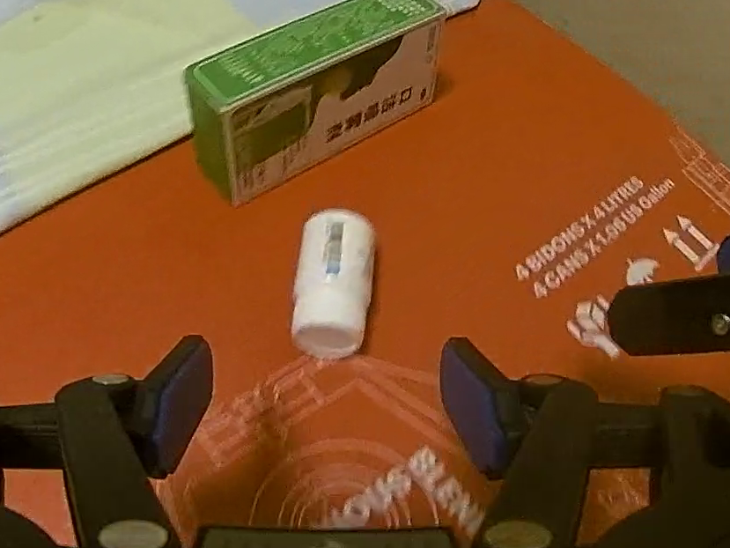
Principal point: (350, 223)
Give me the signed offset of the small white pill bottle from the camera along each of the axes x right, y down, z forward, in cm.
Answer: (0.1, 2.9, 22.4)
